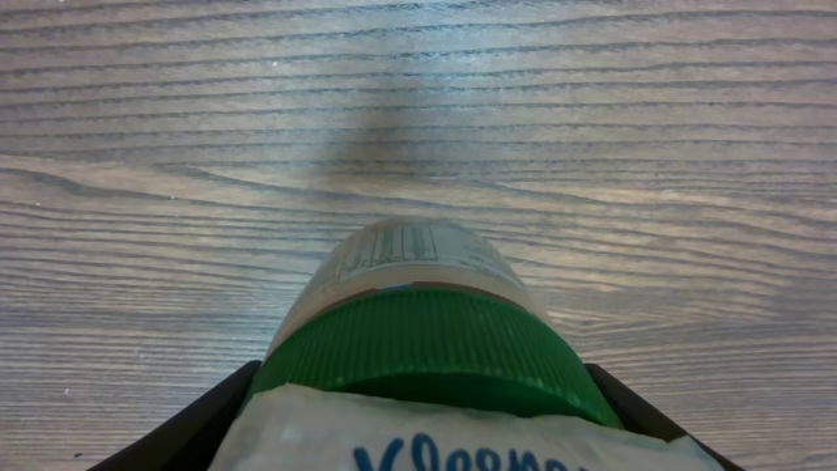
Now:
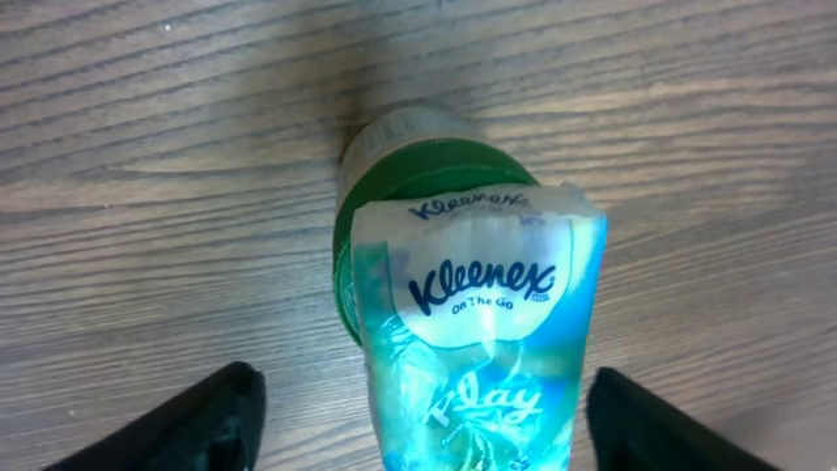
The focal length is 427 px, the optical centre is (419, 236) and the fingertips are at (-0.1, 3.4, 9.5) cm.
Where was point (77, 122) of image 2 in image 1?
[175, 122]
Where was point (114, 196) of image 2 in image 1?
[182, 191]
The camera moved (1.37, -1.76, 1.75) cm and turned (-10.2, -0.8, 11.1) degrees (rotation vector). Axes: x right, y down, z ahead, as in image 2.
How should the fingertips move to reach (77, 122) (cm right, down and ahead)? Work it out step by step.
In image 1: (175, 122)
Lens distortion: small
Without the rotation = (175, 122) rotated by (10.2, 0.8, -11.1) degrees = (144, 90)
Disparity in x = 144 - 77 = 67 px
Pixels from centre = 144 - 419 = -275 px
Depth = (focal length · move right - pixels from centre · move ahead) / disparity = (427 · 1.37 - (-275) · 1.75) / 67 = (584.99 - (-481.25)) / 67 = 1066.24 / 67 = 15.9 cm
Right of the camera ≈ -12.9 cm
Down from the camera ≈ -4.3 cm
Offset = (right, down, depth) - fingertips = (-12.9, -4.3, 15.9) - (-0.1, 3.4, 9.5) = (-12.8, -7.7, 6.4) cm
Would closing now pinch that exact spot? no
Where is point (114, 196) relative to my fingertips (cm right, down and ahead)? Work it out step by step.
In image 1: (182, 191)
Lens distortion: small
Without the rotation = (182, 191) rotated by (10.2, 0.8, -11.1) degrees = (172, 161)
Disparity in x = 172 - 114 = 58 px
Pixels from centre = 172 - 419 = -247 px
Depth = (focal length · move right - pixels from centre · move ahead) / disparity = (427 · 1.37 - (-247) · 1.75) / 58 = (584.99 - (-432.25)) / 58 = 1017.24 / 58 = 17.5 cm
Right of the camera ≈ -12.7 cm
Down from the camera ≈ -1.7 cm
Offset = (right, down, depth) - fingertips = (-12.7, -1.7, 17.5) - (-0.1, 3.4, 9.5) = (-12.6, -5.1, 8.0) cm
Would closing now pinch that exact spot? no
